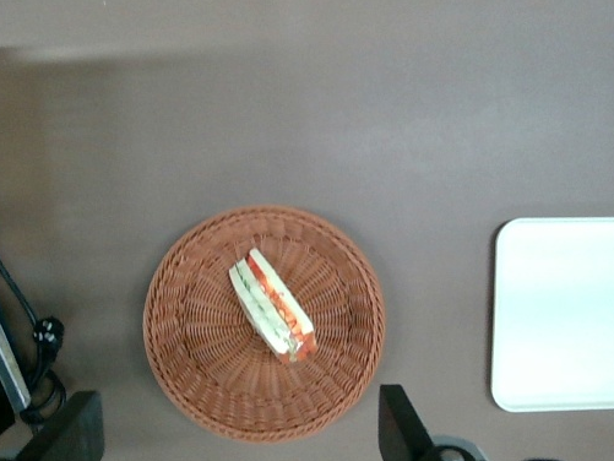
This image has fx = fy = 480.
basket visible: YES
